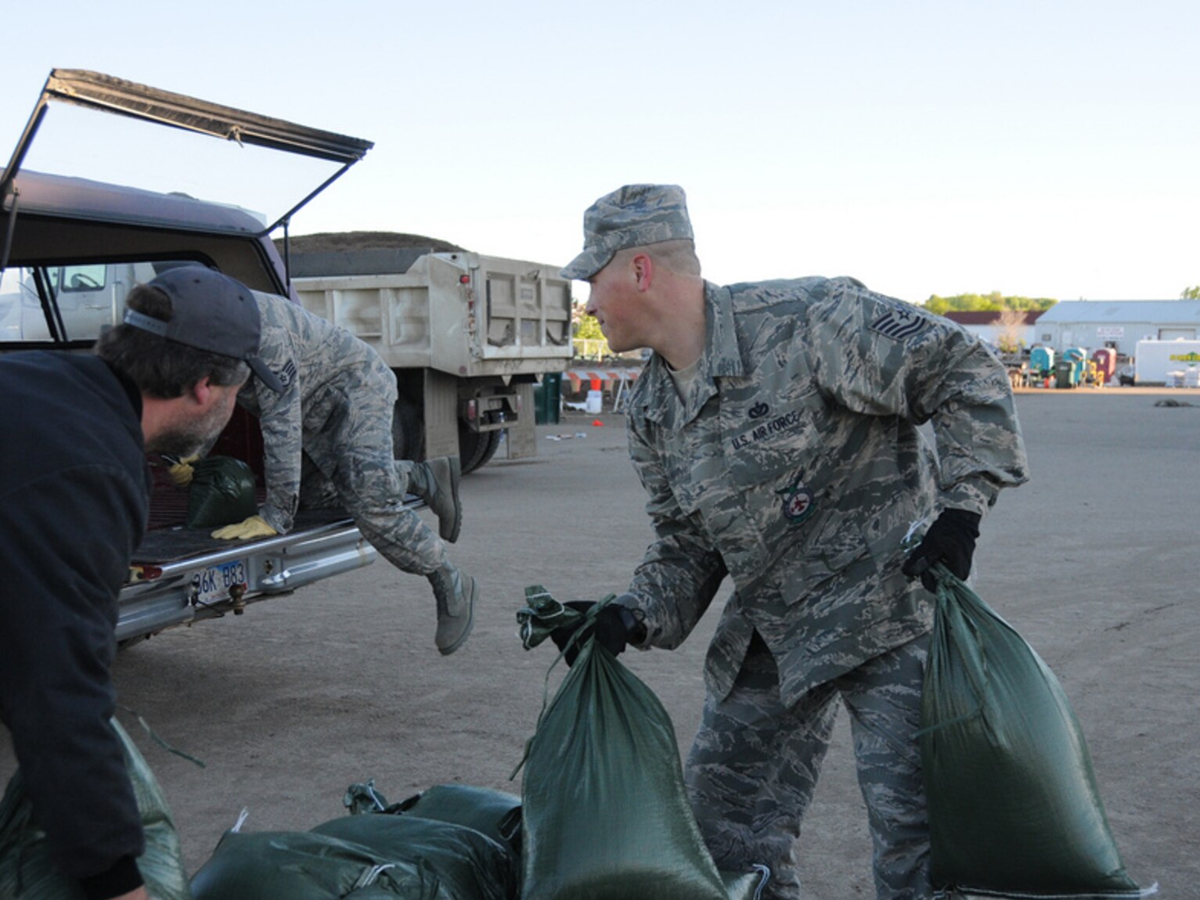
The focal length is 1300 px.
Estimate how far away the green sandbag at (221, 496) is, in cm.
527.3
